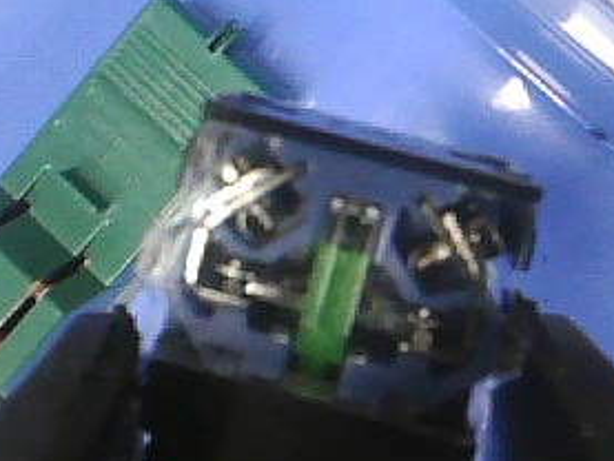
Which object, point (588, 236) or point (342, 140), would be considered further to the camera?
point (588, 236)

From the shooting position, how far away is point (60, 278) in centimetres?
27.8

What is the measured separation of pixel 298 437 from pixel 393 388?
0.010m

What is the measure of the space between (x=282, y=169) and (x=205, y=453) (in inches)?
1.14

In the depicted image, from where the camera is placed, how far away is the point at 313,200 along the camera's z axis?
0.361 ft

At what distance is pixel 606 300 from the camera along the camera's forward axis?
28.7 cm

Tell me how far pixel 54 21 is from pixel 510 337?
0.230 metres

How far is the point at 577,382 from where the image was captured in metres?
0.103

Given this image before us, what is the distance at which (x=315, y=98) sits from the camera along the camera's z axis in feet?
0.976

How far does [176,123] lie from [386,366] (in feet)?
0.581

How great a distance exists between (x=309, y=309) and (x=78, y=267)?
7.23 inches

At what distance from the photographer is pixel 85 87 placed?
0.278 metres

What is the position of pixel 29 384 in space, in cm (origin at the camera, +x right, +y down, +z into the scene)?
(-2.6, 1.4, 10.4)

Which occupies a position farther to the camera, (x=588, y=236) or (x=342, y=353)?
(x=588, y=236)

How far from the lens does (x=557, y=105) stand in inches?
11.18

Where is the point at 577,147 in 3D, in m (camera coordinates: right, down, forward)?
(0.071, -0.022, 0.284)

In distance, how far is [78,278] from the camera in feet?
0.916

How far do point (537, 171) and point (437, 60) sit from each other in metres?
0.040

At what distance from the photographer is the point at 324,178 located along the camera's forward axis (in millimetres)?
110

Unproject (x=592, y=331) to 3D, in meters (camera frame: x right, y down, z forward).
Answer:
(0.075, 0.026, 0.289)
